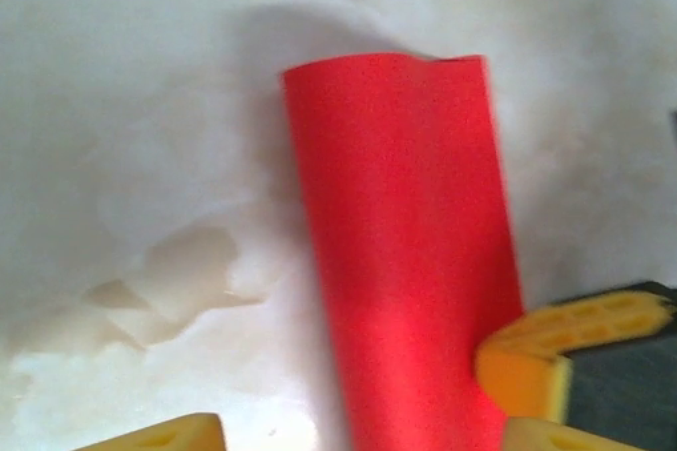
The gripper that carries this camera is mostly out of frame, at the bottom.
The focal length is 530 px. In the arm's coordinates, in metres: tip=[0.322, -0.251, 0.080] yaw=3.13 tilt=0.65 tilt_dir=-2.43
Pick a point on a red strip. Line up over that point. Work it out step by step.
Red strip: at (407, 300)
Where the gripper would land: (248, 359)
Error right in the image ≈ 0.045 m
Error up in the image ≈ 0.017 m
Image right, in the arm's axes = (cos(yaw), sin(yaw)) = (cos(3.13), sin(3.13)) = (-1.000, 0.012)
Image up, in the arm's axes = (-sin(yaw), cos(yaw)) = (-0.012, -1.000)
Move = error right × image right + error up × image up = 0.045 × (-1.000, 0.012) + 0.017 × (-0.012, -1.000) = (-0.045, -0.016) m
New position = tip + move = (0.322, -0.251) + (-0.045, -0.016) = (0.277, -0.267) m
Distance to move = √((-0.045)² + (-0.016)²) = 0.048 m
Lined up before moving (within 0.02 m)? 0.048 ≥ 0.02, so no
